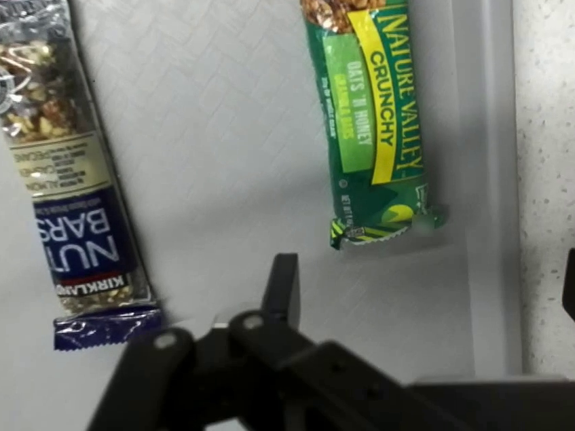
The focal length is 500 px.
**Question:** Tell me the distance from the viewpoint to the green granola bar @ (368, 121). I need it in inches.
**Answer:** 7.5 in.

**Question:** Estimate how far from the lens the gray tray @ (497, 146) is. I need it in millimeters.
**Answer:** 207 mm.

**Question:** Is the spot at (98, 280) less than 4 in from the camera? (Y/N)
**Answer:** N.

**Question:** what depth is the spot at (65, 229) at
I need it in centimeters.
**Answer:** 21.8 cm.

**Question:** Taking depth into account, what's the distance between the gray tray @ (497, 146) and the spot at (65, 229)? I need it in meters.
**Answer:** 0.187 m.

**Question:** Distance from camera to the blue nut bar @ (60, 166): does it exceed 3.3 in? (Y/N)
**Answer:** Y.

